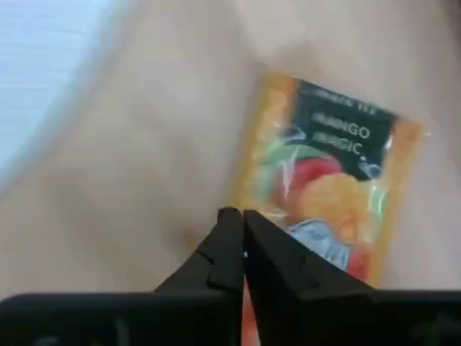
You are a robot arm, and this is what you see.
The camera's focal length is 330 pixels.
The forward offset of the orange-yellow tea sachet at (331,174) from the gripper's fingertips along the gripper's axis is 2 centimetres.
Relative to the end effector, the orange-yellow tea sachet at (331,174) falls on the right.
